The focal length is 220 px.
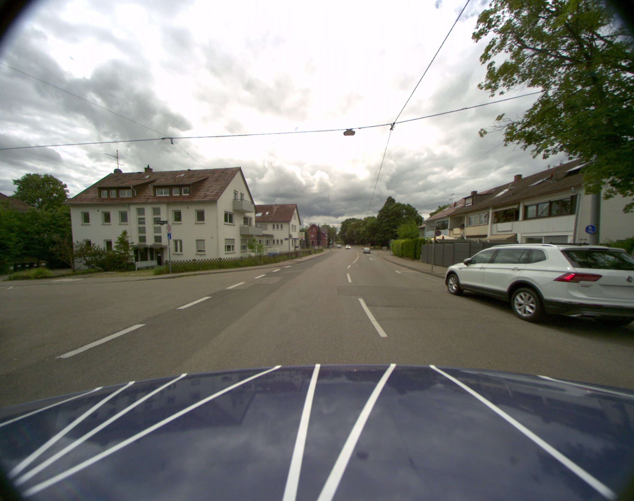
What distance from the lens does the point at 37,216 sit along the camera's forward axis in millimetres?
24905

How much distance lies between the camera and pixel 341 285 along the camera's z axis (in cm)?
862

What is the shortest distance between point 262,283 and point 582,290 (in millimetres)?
10127

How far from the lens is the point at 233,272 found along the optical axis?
52.4ft

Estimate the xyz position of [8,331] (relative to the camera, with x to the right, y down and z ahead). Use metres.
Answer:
(-7.73, 1.95, 5.55)

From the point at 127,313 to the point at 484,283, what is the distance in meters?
10.2

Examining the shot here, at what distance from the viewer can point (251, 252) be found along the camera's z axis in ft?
96.7

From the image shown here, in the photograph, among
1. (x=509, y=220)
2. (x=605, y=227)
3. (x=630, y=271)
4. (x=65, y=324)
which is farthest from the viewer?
(x=509, y=220)

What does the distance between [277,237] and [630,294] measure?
4466 centimetres

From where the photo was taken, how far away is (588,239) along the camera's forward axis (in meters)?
14.5

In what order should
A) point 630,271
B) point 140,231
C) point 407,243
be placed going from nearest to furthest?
point 630,271 → point 140,231 → point 407,243

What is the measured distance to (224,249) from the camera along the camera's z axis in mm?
23089

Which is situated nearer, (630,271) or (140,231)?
(630,271)

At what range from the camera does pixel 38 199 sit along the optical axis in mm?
42317

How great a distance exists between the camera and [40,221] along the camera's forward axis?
2485 cm

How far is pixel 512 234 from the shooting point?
1987 cm

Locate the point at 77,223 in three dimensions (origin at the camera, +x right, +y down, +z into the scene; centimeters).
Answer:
(-2608, -324, 2416)

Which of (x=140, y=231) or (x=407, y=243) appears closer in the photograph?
(x=140, y=231)

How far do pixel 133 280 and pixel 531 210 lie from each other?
30666 millimetres

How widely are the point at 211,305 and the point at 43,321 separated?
442 cm

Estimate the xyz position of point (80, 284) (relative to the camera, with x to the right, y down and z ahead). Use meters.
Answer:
(-14.41, 1.90, 13.49)

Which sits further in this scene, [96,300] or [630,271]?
[96,300]

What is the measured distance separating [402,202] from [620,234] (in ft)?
225
